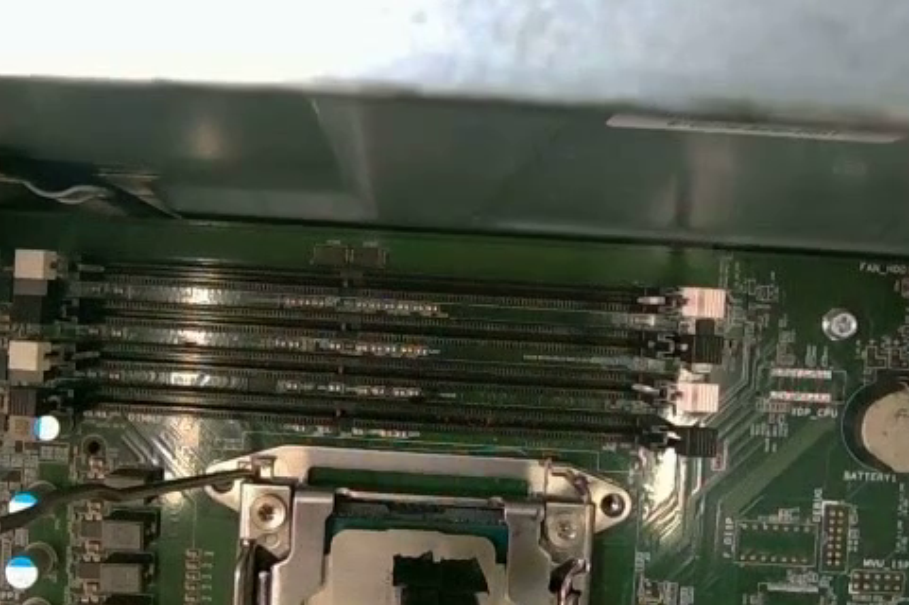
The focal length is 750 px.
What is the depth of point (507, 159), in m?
0.099
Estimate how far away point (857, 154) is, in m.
0.083
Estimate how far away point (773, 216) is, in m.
0.137
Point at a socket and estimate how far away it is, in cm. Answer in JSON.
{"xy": [271, 568], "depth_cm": 17.8}
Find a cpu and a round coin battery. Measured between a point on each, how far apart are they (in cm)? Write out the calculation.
Cpu: pixel (358, 560), depth ≈ 17.8 cm
Round coin battery: pixel (902, 430), depth ≈ 17.6 cm
Gap across the image ≈ 13.3 cm
Depth gap = 17.8 − 17.6 = 0.2 cm
Straight-line distance = √(gap across the image² + depth gap²) = √(13.3² + 0.2²) = 13.3 cm
